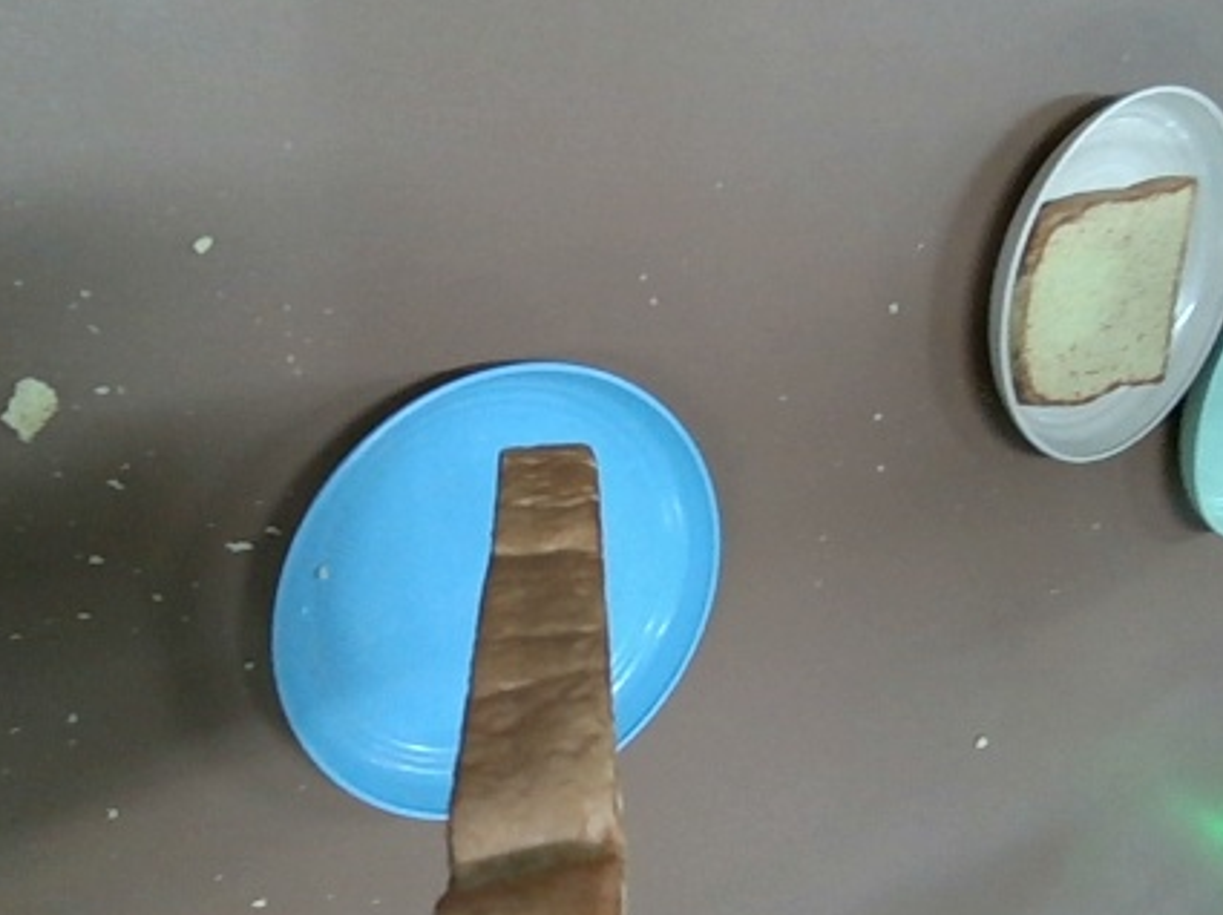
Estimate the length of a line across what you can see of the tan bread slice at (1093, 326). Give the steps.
Real size ≈ 10.7 cm
Edges: (1083, 400), (1113, 192)
Size in pixels = √((1113 - 1083)² + (400 - 192)²) = 210 px
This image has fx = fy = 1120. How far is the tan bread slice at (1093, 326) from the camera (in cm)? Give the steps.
Depth = focal length · real size / size in pixels = 1120 · 10.7 / 210 = 57.1 cm
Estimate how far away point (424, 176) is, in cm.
39.3
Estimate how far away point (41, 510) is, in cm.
36.4
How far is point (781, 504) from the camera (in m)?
0.544
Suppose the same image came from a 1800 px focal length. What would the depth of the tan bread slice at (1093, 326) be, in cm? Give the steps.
Depth = focal length · real size / size in pixels = 1800 · 10.7 / 210 = 91.7 cm
